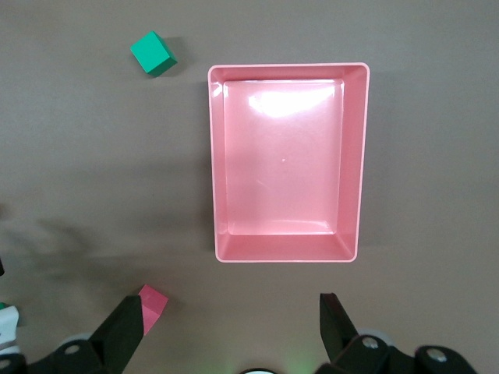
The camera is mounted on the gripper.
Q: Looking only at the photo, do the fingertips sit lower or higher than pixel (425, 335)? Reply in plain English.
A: The fingertips are higher in the photo.
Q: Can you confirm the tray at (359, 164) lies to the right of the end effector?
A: yep
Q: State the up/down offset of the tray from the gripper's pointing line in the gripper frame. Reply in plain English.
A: In the wrist camera image, the vertical offset of the tray from the gripper's pointing line is 6.1 cm up.
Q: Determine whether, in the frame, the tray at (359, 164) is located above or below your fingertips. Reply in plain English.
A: The tray at (359, 164) appears above the fingertips in the frame.
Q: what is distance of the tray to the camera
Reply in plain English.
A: From where the picture was taken, the tray is about 48.0 cm away.
